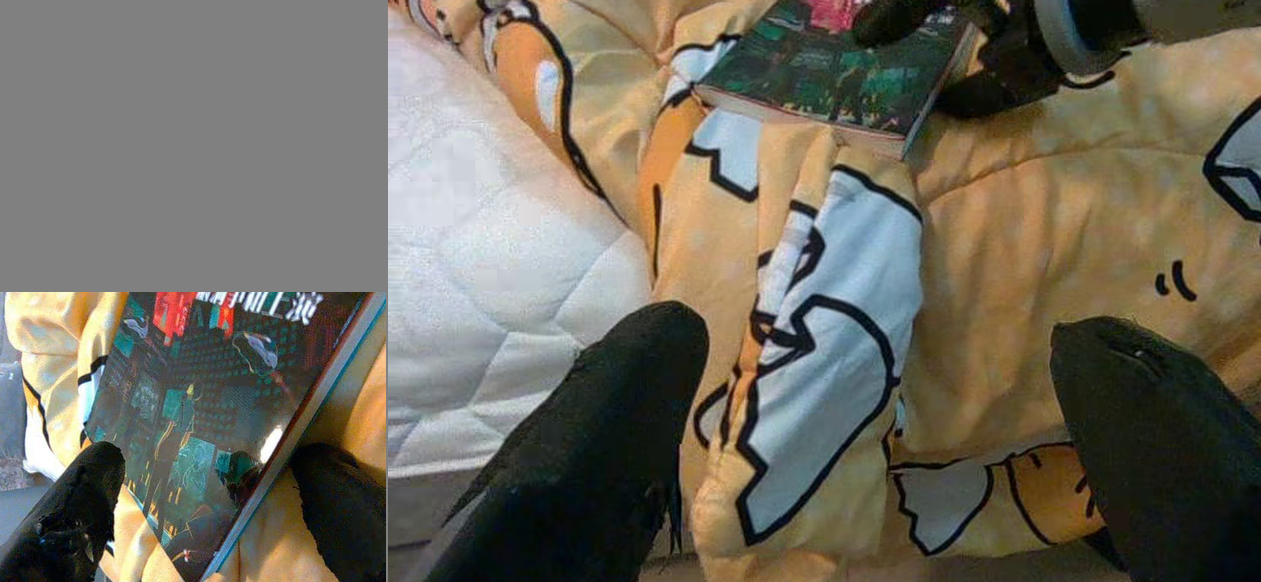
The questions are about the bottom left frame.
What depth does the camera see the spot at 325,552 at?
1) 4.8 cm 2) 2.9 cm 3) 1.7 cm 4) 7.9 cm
4
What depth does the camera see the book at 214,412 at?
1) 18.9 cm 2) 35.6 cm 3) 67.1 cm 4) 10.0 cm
4
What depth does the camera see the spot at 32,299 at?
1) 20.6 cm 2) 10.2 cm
1
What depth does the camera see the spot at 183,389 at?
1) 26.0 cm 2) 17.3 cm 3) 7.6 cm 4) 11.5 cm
4
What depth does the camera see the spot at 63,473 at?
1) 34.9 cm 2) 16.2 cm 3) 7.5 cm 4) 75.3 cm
3
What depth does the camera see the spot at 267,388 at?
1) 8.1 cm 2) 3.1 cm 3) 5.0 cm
1
